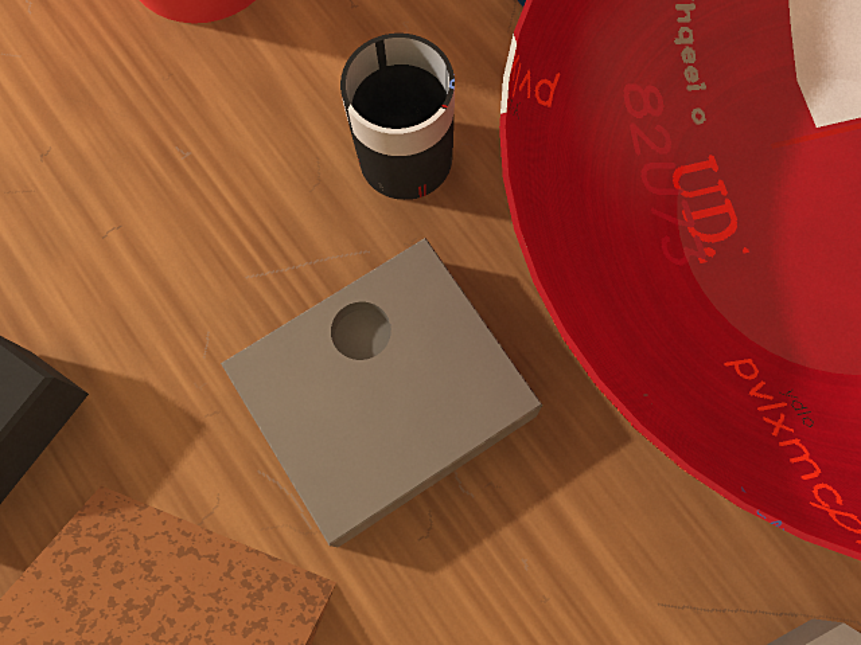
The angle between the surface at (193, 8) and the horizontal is 83°.
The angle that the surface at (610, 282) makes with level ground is 37°.
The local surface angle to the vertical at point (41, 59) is 90°.
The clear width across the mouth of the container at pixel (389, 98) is 3 cm.
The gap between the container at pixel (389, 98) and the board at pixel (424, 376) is 2 cm.
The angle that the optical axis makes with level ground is 74°.
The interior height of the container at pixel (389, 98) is 4 cm.
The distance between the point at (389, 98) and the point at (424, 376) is 9 cm.
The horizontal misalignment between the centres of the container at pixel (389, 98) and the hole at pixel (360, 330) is 7 cm.
